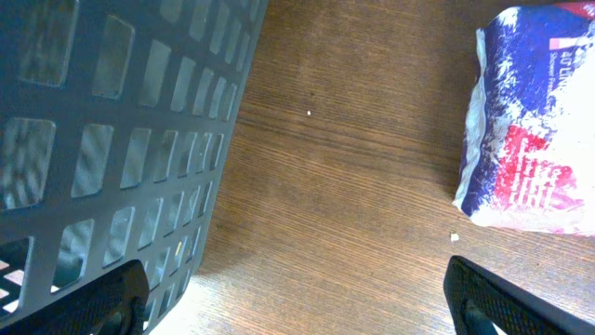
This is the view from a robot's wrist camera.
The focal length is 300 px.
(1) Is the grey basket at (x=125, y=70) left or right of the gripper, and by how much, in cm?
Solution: left 6.4 centimeters
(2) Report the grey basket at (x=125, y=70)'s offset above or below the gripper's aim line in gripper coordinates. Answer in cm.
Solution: up 5.6 centimeters
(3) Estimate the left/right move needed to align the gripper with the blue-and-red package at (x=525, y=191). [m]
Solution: right 0.132 meters
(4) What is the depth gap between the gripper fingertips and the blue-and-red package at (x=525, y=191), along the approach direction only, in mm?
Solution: 79 millimeters
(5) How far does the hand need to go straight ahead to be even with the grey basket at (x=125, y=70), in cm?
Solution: 4.5 centimeters
